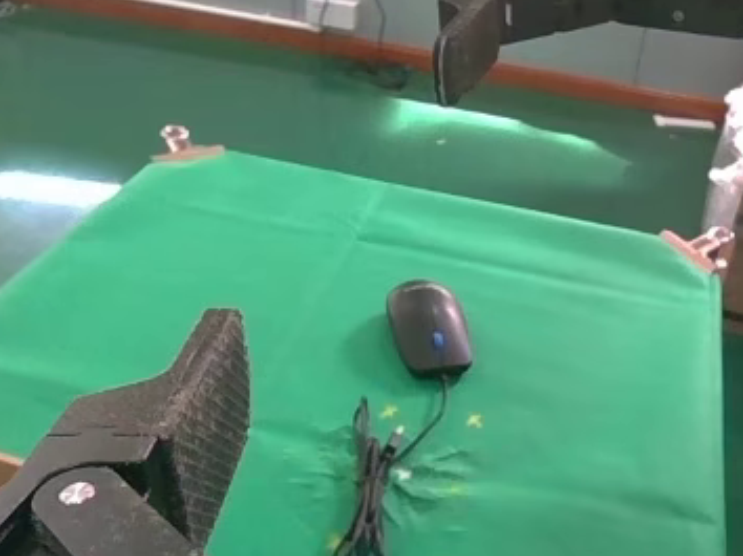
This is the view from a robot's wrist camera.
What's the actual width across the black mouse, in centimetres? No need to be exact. 6
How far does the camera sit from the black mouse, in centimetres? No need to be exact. 71
